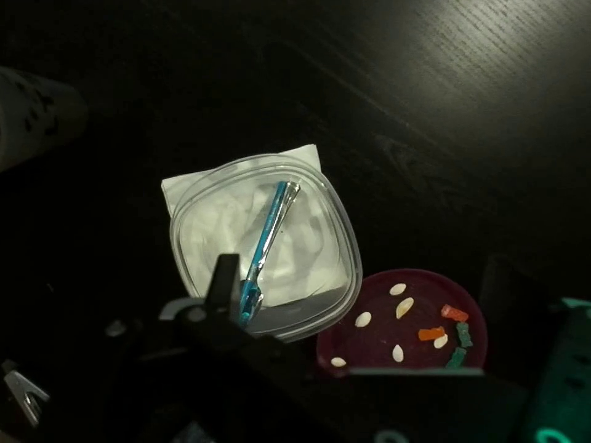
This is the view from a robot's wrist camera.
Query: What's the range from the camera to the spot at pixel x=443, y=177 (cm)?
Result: From where the picture was taken, the spot at pixel x=443, y=177 is about 47.2 centimetres away.
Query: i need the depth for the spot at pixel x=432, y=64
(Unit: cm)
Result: Seen from the camera, the spot at pixel x=432, y=64 lies at a depth of 44.5 centimetres.
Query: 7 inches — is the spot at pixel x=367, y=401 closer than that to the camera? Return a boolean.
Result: True
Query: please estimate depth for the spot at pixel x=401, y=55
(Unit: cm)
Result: The spot at pixel x=401, y=55 lies at roughly 44.3 centimetres from the camera.
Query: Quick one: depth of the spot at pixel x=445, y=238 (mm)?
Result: The distance from the camera to the spot at pixel x=445, y=238 is 488 millimetres.
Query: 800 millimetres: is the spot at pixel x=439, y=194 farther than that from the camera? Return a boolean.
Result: False
